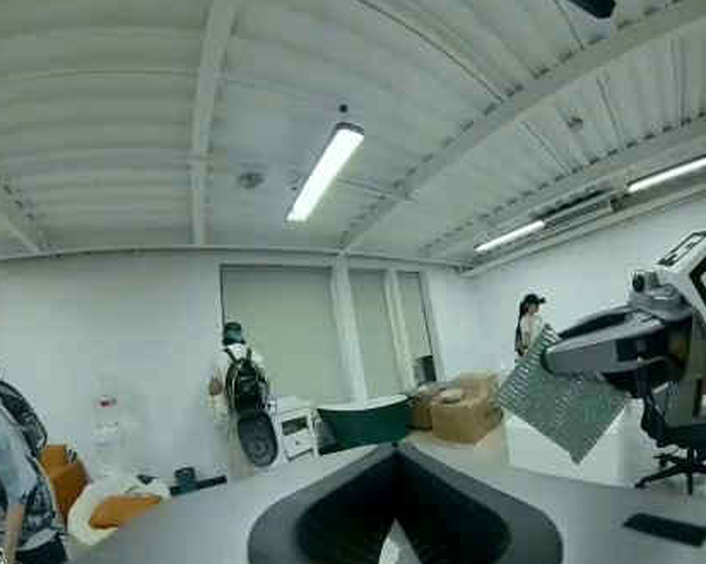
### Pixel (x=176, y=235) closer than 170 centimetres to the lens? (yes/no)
no

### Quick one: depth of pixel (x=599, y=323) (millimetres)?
about 186 millimetres

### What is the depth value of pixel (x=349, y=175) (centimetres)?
about 253.6 centimetres

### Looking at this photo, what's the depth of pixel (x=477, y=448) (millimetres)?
about 2163 millimetres

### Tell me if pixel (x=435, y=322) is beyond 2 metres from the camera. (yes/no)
yes

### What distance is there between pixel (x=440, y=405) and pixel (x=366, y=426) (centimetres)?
about 92.3 centimetres

